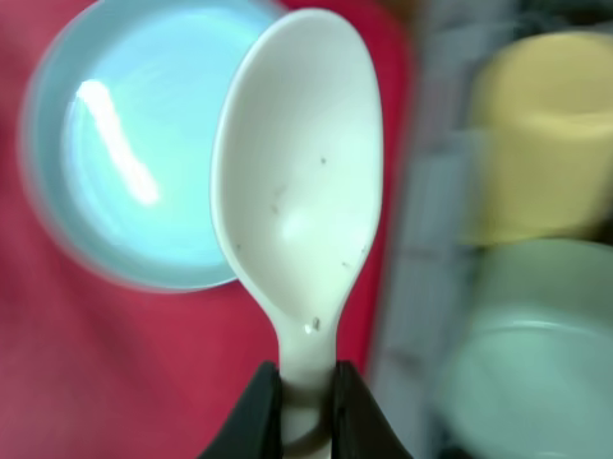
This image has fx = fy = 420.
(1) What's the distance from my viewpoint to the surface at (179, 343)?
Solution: 10.4 in
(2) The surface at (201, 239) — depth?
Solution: 10.2 in
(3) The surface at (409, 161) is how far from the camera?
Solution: 9.6 in
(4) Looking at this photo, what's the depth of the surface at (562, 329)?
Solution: 6.1 in
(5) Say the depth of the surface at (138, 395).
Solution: 10.5 in
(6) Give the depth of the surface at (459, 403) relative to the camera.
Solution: 7.5 in
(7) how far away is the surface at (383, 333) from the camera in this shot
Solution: 9.2 in
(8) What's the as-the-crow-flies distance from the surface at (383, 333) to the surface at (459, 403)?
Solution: 2.2 in
